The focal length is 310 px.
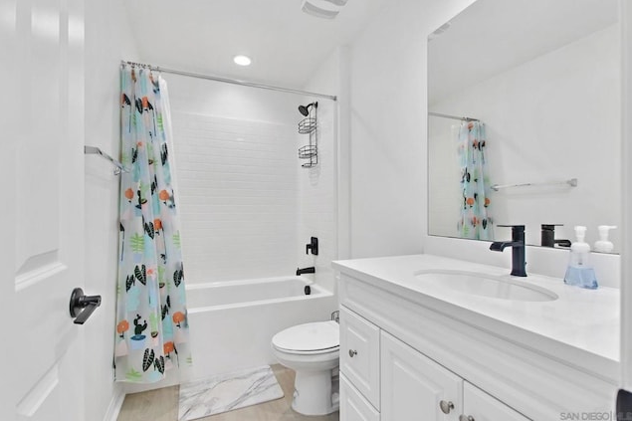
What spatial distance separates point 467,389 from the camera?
2.36 feet

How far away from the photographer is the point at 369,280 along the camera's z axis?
1108mm

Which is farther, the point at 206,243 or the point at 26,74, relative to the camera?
the point at 206,243

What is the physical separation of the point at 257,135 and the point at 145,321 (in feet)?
6.68

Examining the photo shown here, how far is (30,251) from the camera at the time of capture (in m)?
0.55

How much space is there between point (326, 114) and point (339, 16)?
2.54 ft

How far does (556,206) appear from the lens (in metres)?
1.07

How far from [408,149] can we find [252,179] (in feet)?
6.08

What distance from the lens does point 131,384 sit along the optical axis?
6.47ft

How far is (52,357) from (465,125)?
164 cm

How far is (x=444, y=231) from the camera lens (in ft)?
5.05

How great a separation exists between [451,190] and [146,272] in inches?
69.8

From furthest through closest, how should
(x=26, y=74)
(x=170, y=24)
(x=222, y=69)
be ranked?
1. (x=222, y=69)
2. (x=170, y=24)
3. (x=26, y=74)

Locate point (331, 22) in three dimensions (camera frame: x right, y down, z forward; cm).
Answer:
(11, -132, 216)

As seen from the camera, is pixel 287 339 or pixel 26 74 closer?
pixel 26 74

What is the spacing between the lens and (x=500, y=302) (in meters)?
0.75

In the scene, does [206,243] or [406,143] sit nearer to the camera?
[406,143]

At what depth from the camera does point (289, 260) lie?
3.28 meters

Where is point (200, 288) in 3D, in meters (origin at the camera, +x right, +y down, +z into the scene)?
(-1.07, 0.72, 2.83)

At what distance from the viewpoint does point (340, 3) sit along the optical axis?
1.85 metres

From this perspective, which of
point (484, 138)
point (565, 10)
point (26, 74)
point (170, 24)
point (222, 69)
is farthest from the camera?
point (222, 69)

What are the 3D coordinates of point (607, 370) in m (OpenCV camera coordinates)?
(0.45, 0.25, 0.47)

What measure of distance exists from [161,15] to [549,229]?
254 centimetres
